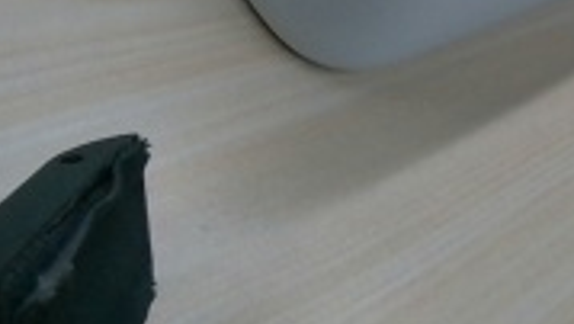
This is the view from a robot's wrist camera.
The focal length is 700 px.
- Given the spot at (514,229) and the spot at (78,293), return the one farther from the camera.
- the spot at (514,229)
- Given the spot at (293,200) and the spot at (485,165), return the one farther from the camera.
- the spot at (485,165)
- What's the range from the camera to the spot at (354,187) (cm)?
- about 18.8 cm
